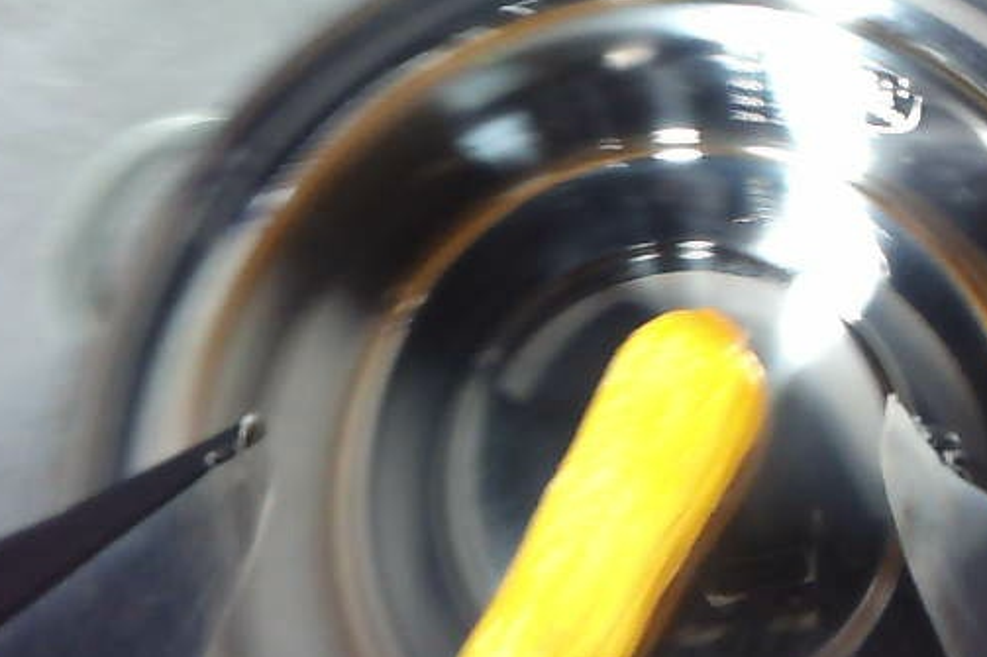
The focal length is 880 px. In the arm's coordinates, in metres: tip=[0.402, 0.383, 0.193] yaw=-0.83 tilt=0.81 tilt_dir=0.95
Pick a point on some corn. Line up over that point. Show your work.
Corn: at (609, 532)
Where the gripper would land: (650, 518)
Offset right in the picture ≈ -0.010 m
Offset up in the picture ≈ -0.003 m
Picture right, in the arm's axes = (cos(yaw), sin(yaw)) = (cos(-0.83), sin(-0.83)) = (0.675, -0.738)
Picture up, in the arm's axes = (-sin(yaw), cos(yaw)) = (0.738, 0.675)
Move = offset right × picture right + offset up × picture up = -0.010 × (0.675, -0.738) + (-0.003) × (0.738, 0.675) = (-0.009, 0.005) m
Goal = tip + move = (0.402, 0.383) + (-0.009, 0.005) = (0.393, 0.388) m
Distance to move = √((-0.009)² + 0.005²) = 0.010 m
Lined up already (within 0.02 m)? 0.010 < 0.02, so yes
